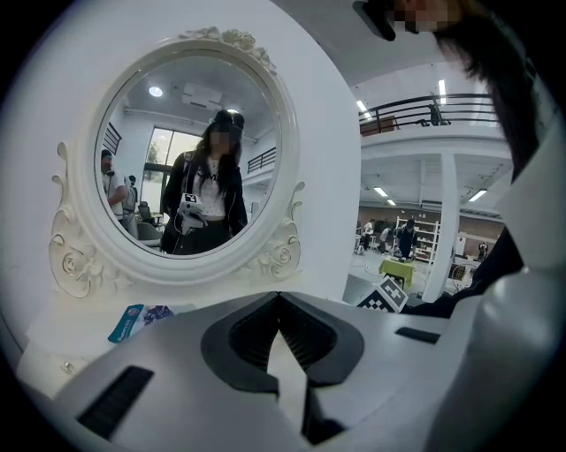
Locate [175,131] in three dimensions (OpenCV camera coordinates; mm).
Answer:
(-230, -204, 208)

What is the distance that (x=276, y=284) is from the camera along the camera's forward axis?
1.305ft

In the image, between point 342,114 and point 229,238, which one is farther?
point 342,114

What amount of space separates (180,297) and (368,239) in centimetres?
564.1

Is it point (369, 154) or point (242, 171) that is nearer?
point (242, 171)

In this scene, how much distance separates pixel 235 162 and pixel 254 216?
0.146 m

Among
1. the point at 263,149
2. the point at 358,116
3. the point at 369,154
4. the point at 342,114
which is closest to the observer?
the point at 263,149

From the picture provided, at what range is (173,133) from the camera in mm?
207

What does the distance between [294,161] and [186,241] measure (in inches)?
13.68

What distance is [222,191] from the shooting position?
0.973 feet

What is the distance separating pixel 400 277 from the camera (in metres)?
2.102

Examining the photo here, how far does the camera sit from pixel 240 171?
314mm

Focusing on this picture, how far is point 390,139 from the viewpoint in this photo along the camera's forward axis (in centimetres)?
185.3

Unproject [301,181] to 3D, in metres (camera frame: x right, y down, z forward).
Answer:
(0.060, -0.132, 0.386)

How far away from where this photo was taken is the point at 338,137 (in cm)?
54.2

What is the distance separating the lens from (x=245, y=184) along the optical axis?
1.073 ft

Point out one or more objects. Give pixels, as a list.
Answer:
- oval mirror (190, 160)

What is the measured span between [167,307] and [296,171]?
46.9 centimetres
